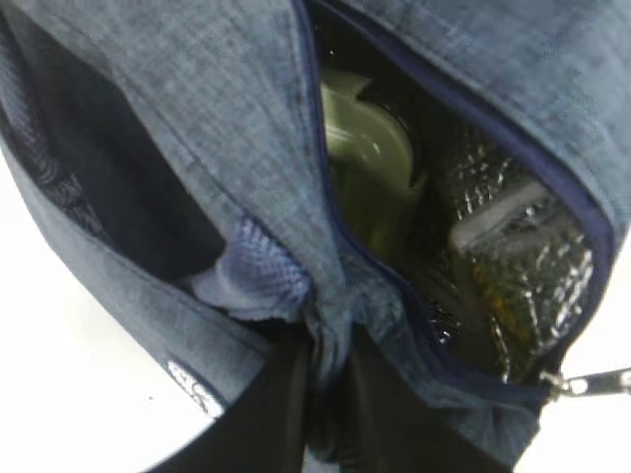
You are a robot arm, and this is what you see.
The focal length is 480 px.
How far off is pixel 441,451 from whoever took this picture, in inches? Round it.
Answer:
3 inches from the camera.
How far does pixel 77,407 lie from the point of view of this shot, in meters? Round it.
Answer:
Close to 0.21 meters.
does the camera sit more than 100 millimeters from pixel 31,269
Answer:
Yes.
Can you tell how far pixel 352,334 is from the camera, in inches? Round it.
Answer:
4 inches, roughly.
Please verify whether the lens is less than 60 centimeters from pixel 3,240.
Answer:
Yes.
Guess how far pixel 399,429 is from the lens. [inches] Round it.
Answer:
Roughly 3 inches from the viewpoint.
